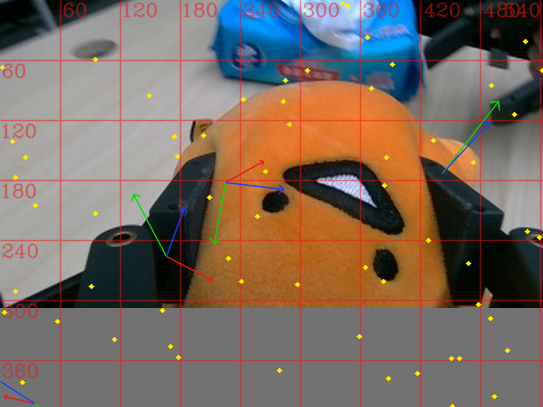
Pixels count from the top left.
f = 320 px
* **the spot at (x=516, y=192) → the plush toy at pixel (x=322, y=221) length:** 9.7 inches.
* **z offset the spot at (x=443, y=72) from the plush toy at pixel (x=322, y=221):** 11.4 inches.
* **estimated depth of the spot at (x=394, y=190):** 3.0 inches.
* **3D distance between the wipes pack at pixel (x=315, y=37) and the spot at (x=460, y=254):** 10.1 inches.
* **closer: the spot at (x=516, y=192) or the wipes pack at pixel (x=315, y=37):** The spot at (x=516, y=192).
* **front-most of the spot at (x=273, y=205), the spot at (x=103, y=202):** The spot at (x=273, y=205).
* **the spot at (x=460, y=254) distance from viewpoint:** 2.8 inches.
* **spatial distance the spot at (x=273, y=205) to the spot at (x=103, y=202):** 8.0 inches.
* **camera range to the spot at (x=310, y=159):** 3.1 inches.
